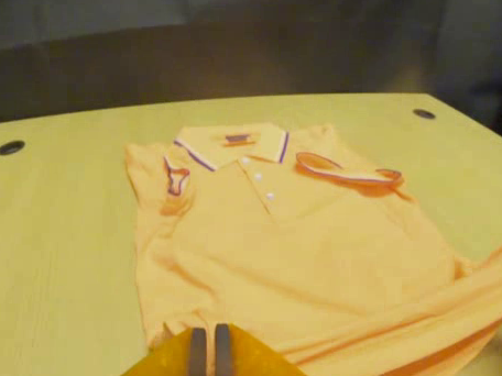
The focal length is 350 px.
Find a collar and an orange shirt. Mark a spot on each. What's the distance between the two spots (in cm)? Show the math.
Collar: at (225, 142), depth ≈ 54.8 cm
Orange shirt: at (293, 250), depth ≈ 34.3 cm
Gap across the image ≈ 15.9 cm
Depth gap = 54.8 − 34.3 = 20.5 cm
Distance = √(gap across the image² + depth gap²) = √(15.9² + 20.5²) = 25.9 cm
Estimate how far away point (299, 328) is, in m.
0.26
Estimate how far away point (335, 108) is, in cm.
70.2
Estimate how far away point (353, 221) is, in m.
0.37
